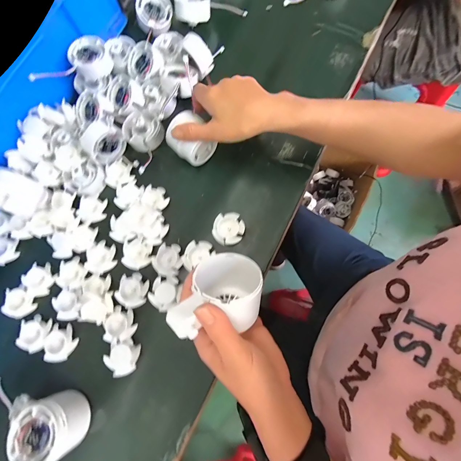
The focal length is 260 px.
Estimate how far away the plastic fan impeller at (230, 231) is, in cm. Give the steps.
Opposite edges: (212, 229), (245, 229)
Physical size ≈ 4.4 cm
Size in the image = 245 − 212 = 33 px
Depth = focal length × physical size / size in the image = 260 × 4.4 / 33 = 34.7 cm
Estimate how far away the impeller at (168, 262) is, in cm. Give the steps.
Opposite edges: (164, 243), (164, 277)
Physical size ≈ 4.3 cm
Size in the image = 277 − 243 = 34 px
Depth = focal length × physical size / size in the image = 260 × 4.3 / 34 = 32.9 cm
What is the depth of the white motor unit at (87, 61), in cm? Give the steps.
Opposite edges: (80, 37), (100, 79)
Physical size ≈ 6.9 cm
Size in the image = √((100 − 80)² + (79 − 37)²) = 47 px
Depth = focal length × physical size / size in the image = 260 × 6.9 / 47 = 38.2 cm
